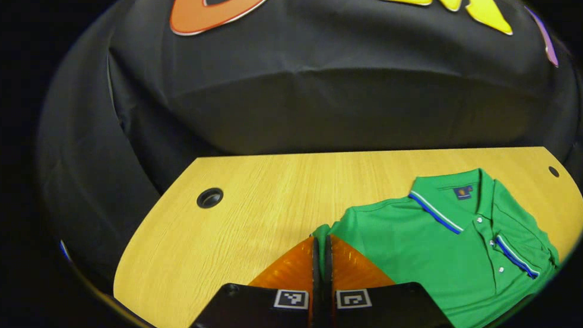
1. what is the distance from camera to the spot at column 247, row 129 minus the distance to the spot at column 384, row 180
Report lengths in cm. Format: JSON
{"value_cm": 10.5}
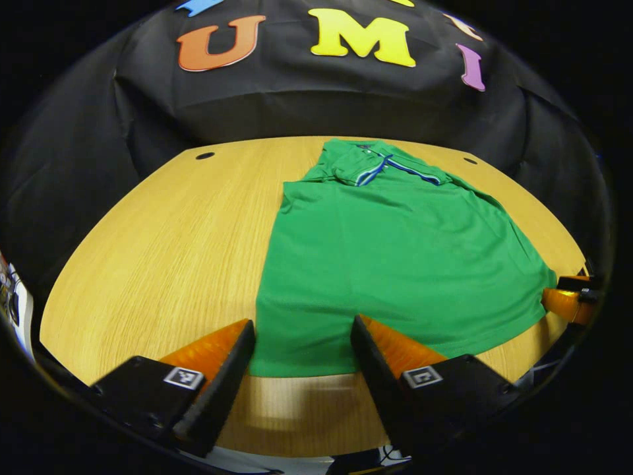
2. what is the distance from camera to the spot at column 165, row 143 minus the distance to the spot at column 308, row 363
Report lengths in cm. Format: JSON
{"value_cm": 39.8}
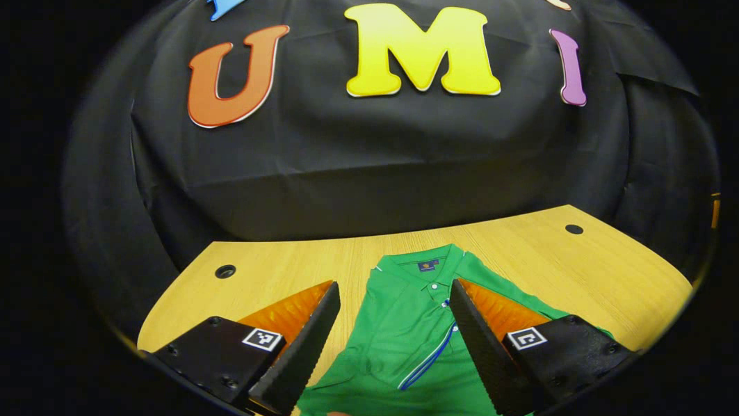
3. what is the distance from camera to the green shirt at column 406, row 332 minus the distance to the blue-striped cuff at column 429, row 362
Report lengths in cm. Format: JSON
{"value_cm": 4.9}
